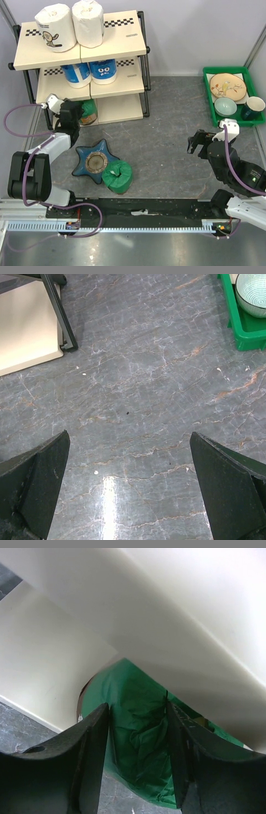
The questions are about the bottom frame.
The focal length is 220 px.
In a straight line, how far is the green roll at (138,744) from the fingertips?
Around 27 mm.
